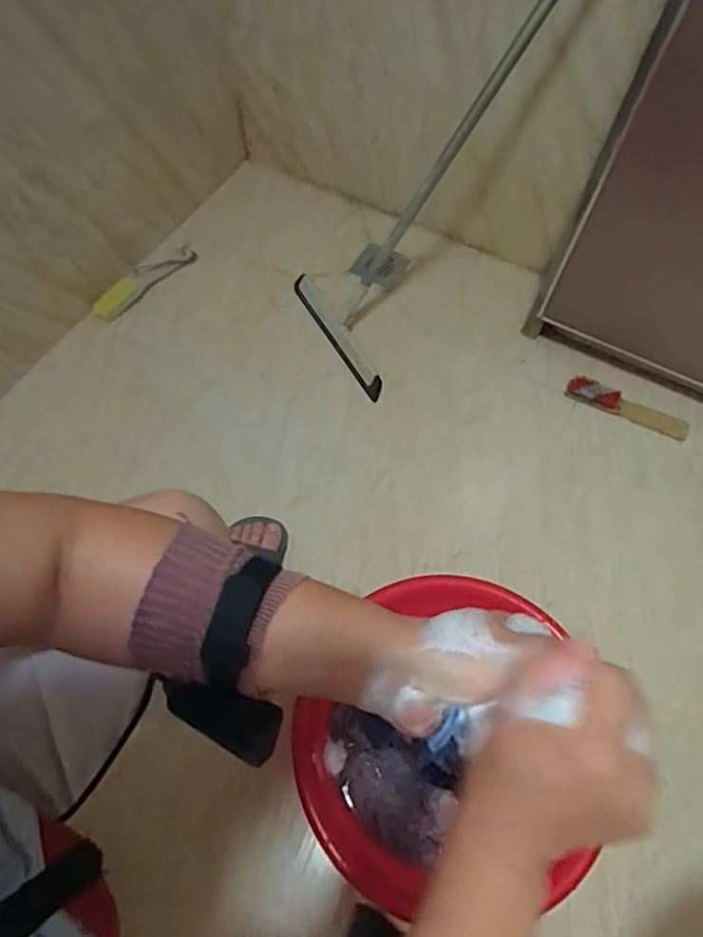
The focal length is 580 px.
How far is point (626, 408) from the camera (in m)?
1.018
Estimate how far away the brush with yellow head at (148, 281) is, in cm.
116.8
